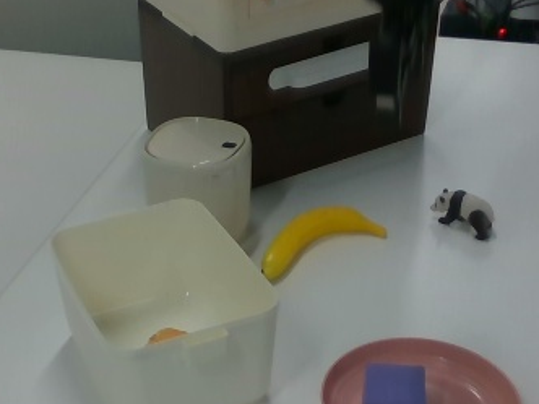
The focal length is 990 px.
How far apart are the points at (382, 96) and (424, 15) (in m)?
0.090
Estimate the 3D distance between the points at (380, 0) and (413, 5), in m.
0.028
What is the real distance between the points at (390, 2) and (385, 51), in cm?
4.3
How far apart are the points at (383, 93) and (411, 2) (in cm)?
8.0
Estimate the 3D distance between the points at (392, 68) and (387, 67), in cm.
0.4
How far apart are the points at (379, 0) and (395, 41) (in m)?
0.043
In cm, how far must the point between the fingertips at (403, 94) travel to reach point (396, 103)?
5.7
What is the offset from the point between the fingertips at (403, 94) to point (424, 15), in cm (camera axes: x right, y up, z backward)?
0.4, 6.1, 6.1
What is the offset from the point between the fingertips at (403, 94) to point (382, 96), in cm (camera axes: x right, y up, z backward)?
-3.8, -1.7, 7.8
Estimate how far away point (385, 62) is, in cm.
87.3
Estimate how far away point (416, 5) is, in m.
0.857
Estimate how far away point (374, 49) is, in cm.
86.3
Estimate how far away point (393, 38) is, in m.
0.855
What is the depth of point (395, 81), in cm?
87.3
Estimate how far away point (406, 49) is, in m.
0.899
